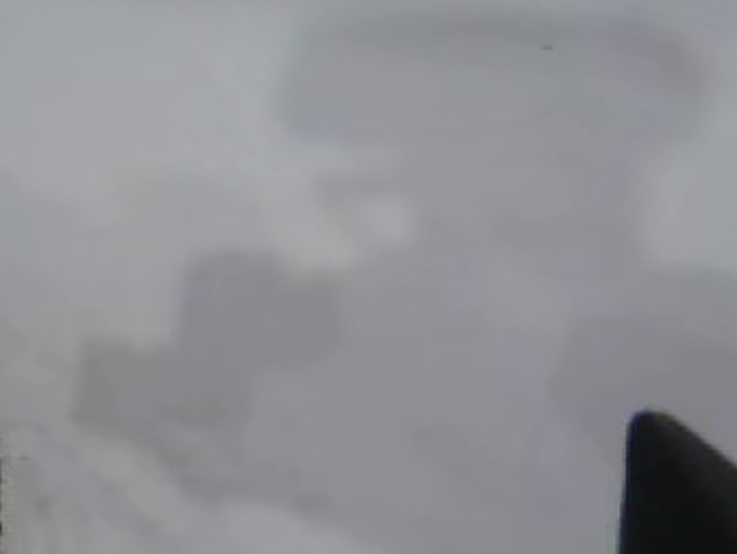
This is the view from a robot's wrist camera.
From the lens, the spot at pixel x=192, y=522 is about 26.2 cm away.
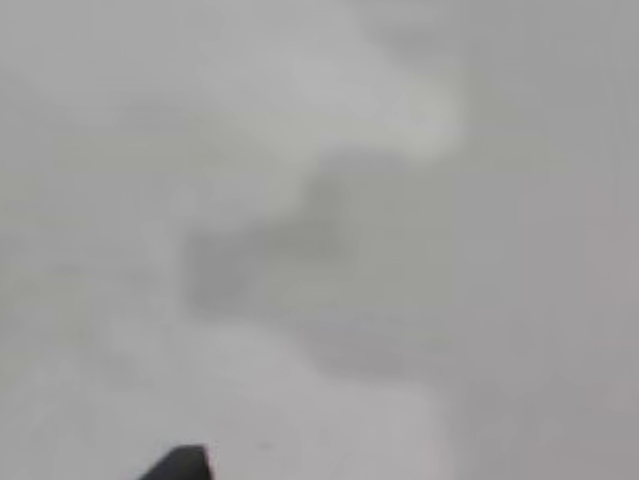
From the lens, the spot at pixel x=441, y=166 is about 25.4 cm away.
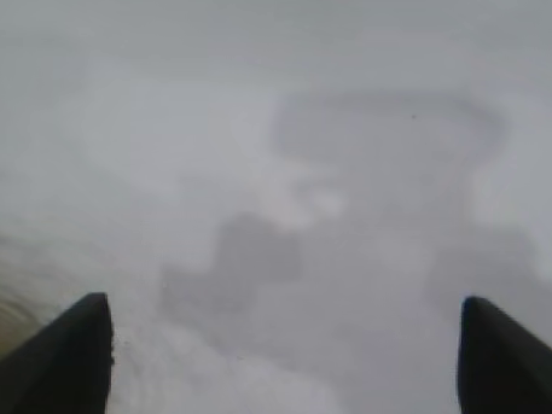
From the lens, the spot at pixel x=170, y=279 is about 26.9 cm away.
